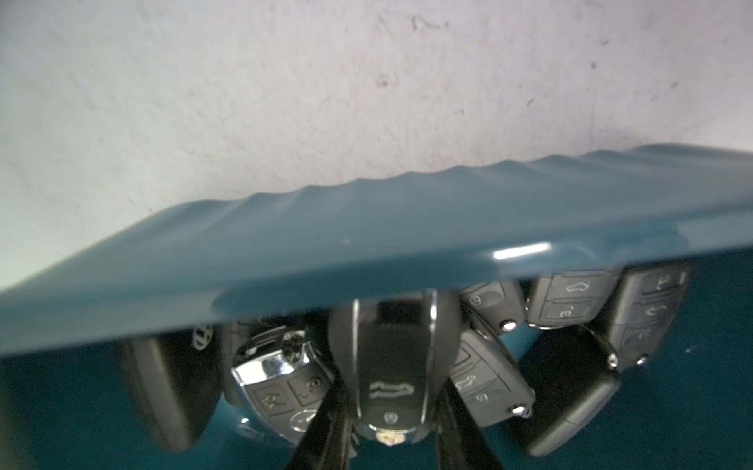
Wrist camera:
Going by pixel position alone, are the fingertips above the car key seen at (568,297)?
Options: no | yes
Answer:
no
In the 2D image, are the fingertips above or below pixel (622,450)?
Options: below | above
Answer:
above
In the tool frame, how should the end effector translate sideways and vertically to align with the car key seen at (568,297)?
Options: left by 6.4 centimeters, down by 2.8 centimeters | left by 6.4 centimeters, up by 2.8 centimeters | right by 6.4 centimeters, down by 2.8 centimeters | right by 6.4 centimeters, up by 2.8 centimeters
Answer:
right by 6.4 centimeters, up by 2.8 centimeters
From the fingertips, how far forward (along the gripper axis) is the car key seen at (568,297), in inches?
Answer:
0.4 inches
